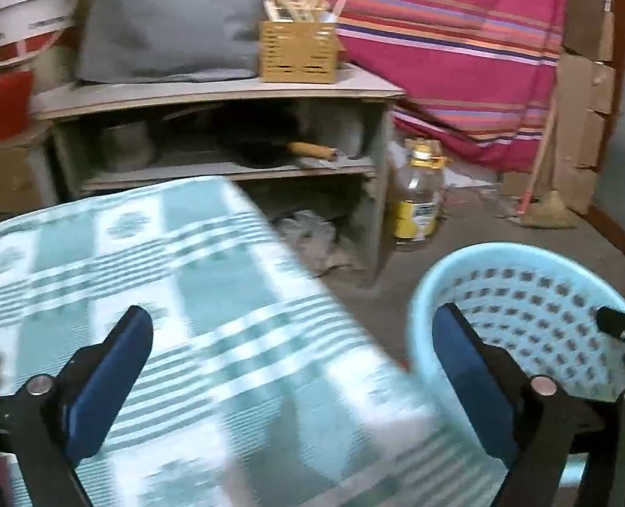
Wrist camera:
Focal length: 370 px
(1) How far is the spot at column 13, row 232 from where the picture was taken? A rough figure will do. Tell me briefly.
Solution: Roughly 33 centimetres from the viewpoint.
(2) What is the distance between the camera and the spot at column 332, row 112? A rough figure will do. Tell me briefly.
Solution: Its depth is about 82 centimetres.
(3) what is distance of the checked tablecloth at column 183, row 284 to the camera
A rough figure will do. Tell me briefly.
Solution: I'd say 31 centimetres.
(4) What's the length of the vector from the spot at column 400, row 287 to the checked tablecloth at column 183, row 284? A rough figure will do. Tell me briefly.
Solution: They're about 82 centimetres apart.
